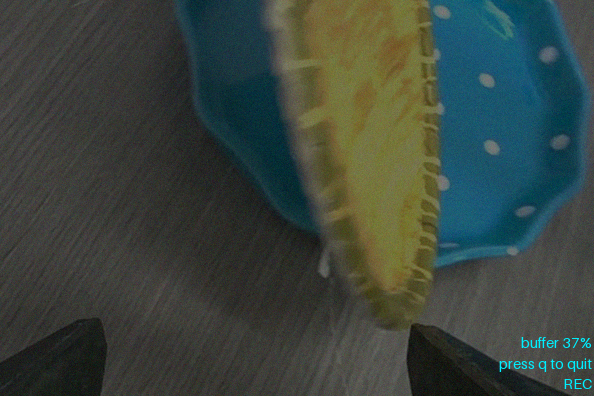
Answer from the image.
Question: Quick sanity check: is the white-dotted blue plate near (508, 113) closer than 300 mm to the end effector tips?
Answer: Yes

